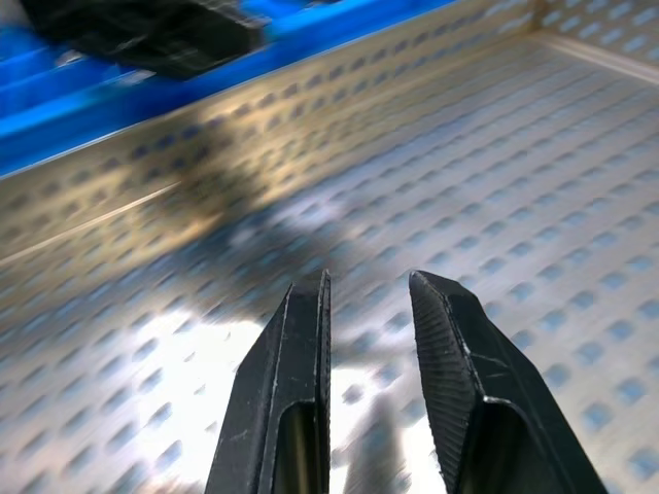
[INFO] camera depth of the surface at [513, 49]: 26.4cm
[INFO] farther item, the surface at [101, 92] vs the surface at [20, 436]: the surface at [101, 92]
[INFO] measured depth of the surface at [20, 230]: 19.7cm
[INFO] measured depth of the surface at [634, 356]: 13.2cm
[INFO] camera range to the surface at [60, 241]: 20.4cm
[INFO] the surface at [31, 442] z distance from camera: 14.3cm
